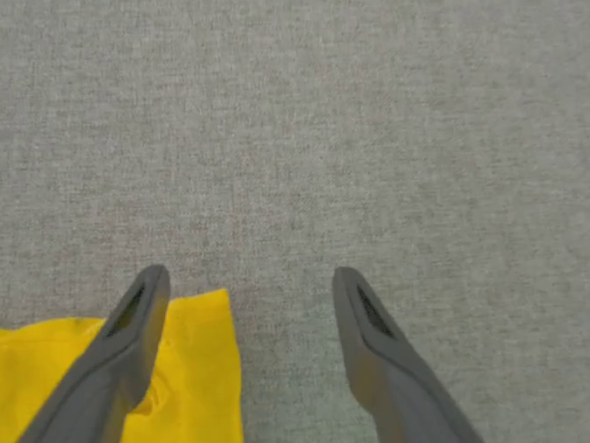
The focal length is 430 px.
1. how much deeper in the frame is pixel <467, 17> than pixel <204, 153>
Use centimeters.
about 3.4 cm
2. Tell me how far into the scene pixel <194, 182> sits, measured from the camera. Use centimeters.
about 13.5 cm
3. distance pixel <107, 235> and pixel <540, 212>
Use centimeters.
about 14.0 cm
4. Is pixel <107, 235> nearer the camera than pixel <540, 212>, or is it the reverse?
pixel <107, 235>
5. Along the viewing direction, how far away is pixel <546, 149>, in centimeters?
about 15.8 cm
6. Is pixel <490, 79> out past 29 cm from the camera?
nope
